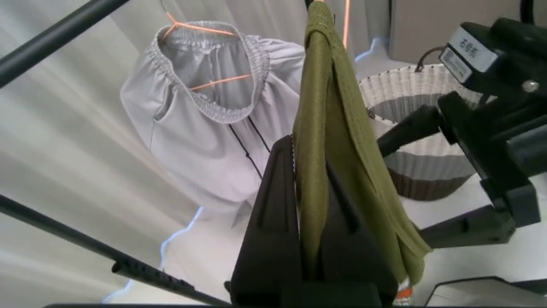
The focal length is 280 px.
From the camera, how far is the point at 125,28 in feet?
3.088

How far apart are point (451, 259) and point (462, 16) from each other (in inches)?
46.82

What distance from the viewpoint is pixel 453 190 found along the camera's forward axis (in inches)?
43.93

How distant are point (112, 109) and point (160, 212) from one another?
0.597 meters

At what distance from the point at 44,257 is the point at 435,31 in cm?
220.6

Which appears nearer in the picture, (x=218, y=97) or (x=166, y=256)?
(x=218, y=97)

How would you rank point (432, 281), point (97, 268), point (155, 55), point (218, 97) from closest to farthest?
1. point (155, 55)
2. point (218, 97)
3. point (432, 281)
4. point (97, 268)

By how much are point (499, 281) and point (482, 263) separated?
0.930 feet

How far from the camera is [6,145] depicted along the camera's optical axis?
2.866 feet

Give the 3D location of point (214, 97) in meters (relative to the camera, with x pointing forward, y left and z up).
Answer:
(0.595, 0.124, 0.128)

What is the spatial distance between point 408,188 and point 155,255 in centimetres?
128.5

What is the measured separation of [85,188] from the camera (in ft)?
3.640

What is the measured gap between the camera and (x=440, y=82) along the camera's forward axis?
1.083 m

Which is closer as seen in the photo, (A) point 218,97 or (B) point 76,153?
(A) point 218,97

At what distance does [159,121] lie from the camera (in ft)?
1.983

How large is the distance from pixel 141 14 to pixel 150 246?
3.614 ft

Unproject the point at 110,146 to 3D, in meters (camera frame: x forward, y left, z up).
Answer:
(1.099, 0.644, 0.041)

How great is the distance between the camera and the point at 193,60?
21.09 inches

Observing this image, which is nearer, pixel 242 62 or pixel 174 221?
pixel 242 62

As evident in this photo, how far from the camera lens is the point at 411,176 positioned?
42.02 inches

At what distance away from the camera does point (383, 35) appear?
1.965 metres

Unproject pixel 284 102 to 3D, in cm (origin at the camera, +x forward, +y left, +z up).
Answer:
(54.2, -2.4, 10.7)

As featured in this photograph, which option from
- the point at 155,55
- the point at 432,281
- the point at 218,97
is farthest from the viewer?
the point at 432,281
